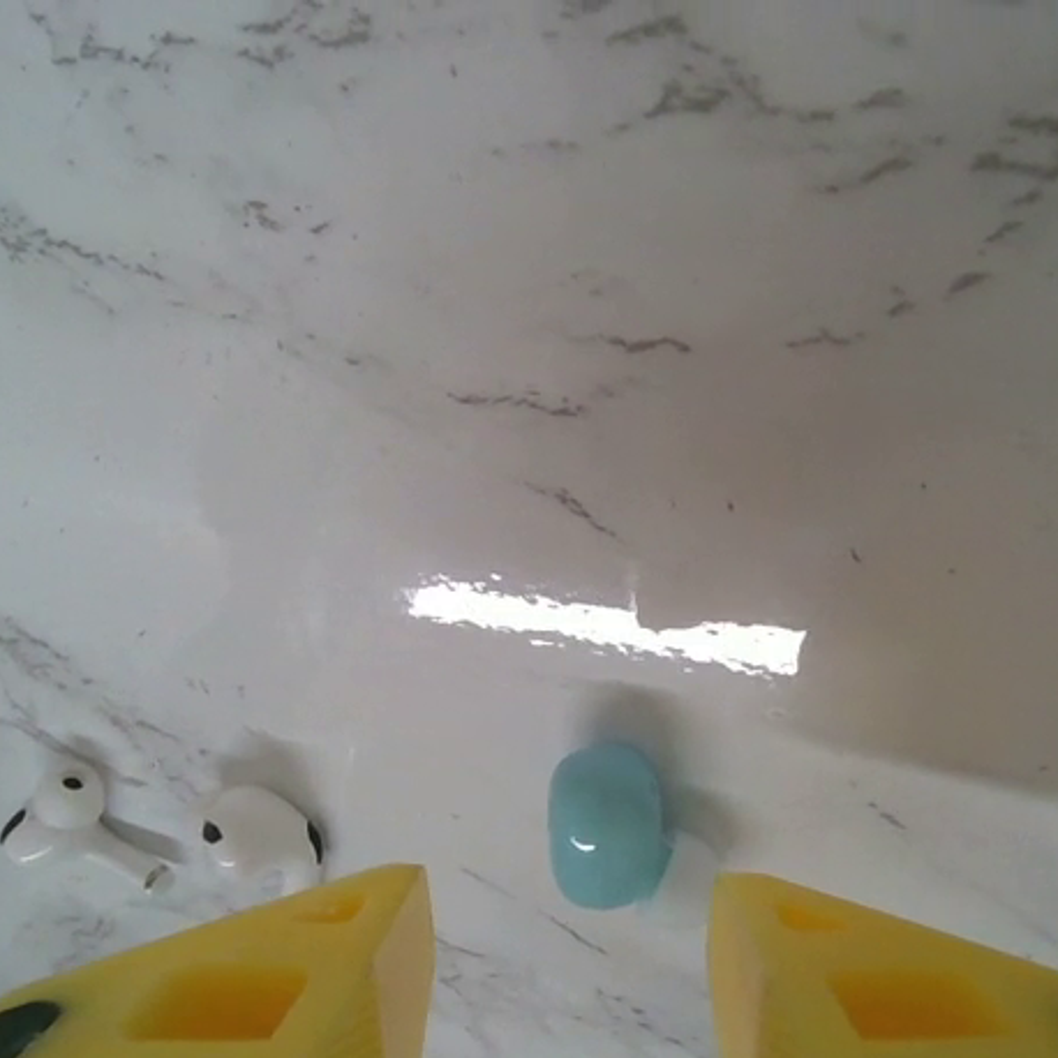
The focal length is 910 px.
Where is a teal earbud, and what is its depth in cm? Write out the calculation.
Pixel: (608, 825)
Opposite edges: (611, 738), (611, 909)
Span in pixels = 909 - 738 = 171 px
Actual span ≈ 2.1 cm
Depth = focal length · actual span / span in pixels = 910 · 2.1 / 171 = 11.2 cm
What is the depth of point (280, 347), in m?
0.113
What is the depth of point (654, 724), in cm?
11.5
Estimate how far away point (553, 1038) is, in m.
0.151
